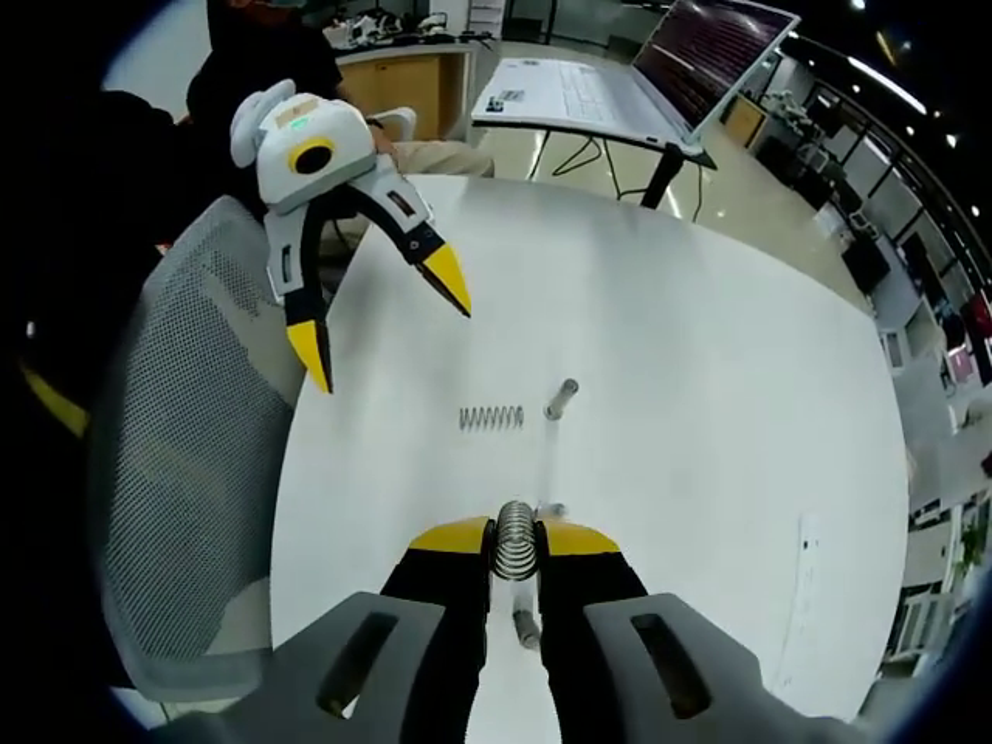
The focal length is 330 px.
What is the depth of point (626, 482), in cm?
26.2
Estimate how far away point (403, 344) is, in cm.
29.6
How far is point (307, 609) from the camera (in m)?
0.19
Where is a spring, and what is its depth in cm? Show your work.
Pixel: (493, 417)
Edges: (459, 417), (523, 417)
Size in pixels = 523 - 459 = 64 px
Real size ≈ 5.4 cm
Distance from the camera = focal length × real size / size in pixels = 330 × 5.4 / 64 = 27.8 cm
